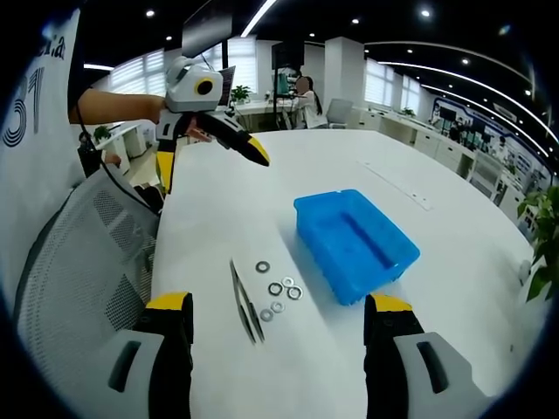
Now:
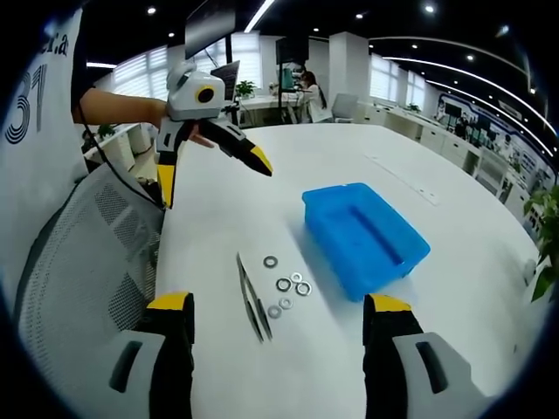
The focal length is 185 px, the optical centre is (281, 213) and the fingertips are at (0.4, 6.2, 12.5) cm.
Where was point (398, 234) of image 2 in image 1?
[389, 239]
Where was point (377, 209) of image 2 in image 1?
[369, 215]
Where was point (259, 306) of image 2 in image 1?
[251, 309]
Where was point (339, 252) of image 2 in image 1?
[329, 258]
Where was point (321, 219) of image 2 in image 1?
[313, 225]
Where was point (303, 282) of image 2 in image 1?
[294, 286]
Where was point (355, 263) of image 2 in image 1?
[346, 268]
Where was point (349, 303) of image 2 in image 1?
[340, 307]
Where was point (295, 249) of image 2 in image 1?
[287, 254]
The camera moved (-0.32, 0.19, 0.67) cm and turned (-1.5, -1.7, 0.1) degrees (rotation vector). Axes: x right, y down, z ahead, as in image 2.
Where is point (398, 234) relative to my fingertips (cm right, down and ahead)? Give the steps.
In image 1: (389, 239)
Lens distortion: too large to triangulate
Depth: about 23.2 cm
Right of the camera: about 17.3 cm
Down from the camera: about 3.1 cm
From the fingertips = (right, down, depth) - fingertips = (17.3, 3.1, 23.2) - (0.4, 6.2, 12.5) = (16.9, -3.1, 10.7) cm
Is that point where the fingertips would close? no
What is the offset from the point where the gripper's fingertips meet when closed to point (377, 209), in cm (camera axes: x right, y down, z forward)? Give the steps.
In image 1: (369, 215)
Lens distortion: small
Without the rotation = (369, 215) rotated by (1.5, 1.7, -0.1) degrees = (376, 210)
Parallax in x = 376 - 377 = -1 px, too small to triangulate
Depth: about 27.1 cm
Right of the camera: about 15.7 cm
Down from the camera: about -0.7 cm
From the fingertips = (right, down, depth) - fingertips = (15.7, -0.7, 27.1) - (0.4, 6.2, 12.5) = (15.3, -6.9, 14.6) cm
Is that point where the fingertips would close? no
